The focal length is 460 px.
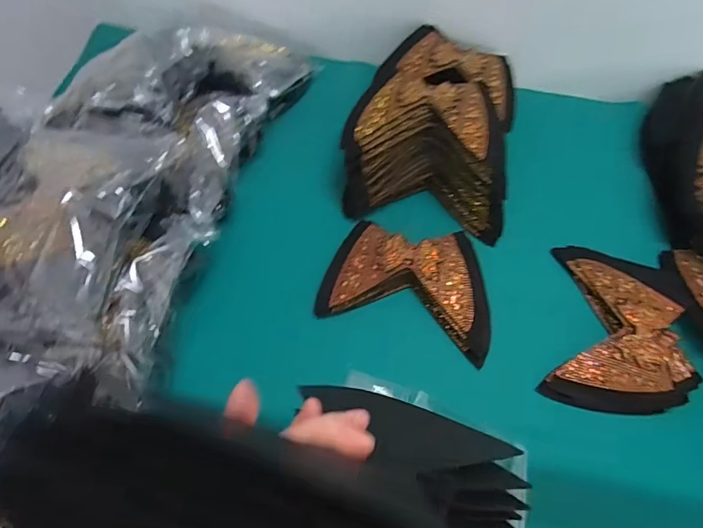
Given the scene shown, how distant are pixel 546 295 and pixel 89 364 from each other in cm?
55.9

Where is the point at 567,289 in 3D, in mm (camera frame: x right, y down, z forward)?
(295, 35, 632)

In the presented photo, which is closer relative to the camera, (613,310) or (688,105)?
(613,310)

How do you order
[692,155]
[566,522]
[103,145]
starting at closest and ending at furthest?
[103,145] → [566,522] → [692,155]

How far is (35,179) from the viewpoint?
1.571ft

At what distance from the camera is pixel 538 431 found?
0.621 metres

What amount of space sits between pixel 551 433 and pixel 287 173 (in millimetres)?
522

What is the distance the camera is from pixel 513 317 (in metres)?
0.655

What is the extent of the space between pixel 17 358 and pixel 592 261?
66.0 centimetres

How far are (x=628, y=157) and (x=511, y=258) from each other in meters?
0.268

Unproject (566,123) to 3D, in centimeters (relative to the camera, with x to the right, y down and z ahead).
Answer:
(33.6, -21.9, 72.5)

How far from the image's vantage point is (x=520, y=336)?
25.69 inches

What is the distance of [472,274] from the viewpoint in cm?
61.2

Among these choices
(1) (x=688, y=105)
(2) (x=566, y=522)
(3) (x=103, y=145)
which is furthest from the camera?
(1) (x=688, y=105)

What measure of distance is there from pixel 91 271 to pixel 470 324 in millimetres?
424

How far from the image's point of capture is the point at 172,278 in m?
0.532

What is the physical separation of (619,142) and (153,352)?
730 mm

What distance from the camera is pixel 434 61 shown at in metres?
0.710

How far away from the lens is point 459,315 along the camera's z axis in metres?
0.583

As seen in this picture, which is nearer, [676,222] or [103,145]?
[103,145]

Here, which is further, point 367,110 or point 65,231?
point 367,110

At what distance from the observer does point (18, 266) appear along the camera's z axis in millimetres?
422

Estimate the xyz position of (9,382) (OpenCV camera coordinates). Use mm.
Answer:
(-288, 100, 392)
